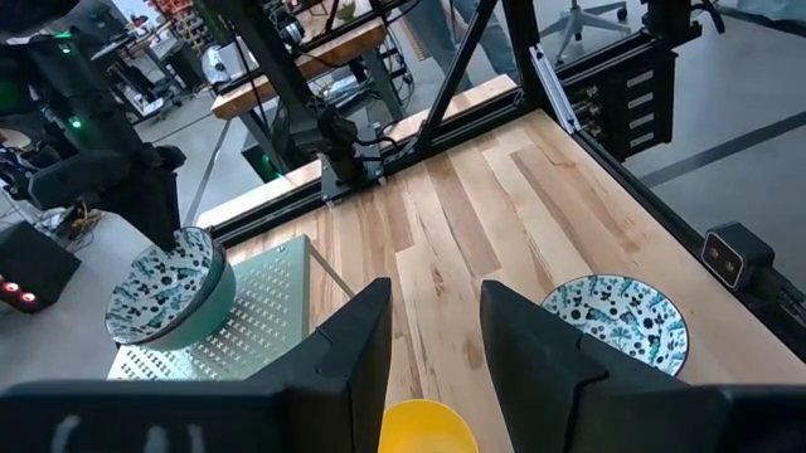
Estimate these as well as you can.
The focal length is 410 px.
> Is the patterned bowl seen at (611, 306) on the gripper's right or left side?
Right.
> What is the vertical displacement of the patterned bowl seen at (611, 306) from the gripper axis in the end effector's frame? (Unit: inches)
Down by 6.1 inches.
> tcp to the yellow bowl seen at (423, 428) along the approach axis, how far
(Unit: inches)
8.5 inches.
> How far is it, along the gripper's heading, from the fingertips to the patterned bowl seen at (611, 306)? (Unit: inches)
10.2 inches.
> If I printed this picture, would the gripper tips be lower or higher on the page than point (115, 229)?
Lower.
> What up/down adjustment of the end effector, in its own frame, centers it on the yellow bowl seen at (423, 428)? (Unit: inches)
Down by 10.5 inches.
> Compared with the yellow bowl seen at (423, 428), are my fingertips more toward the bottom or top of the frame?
Top.
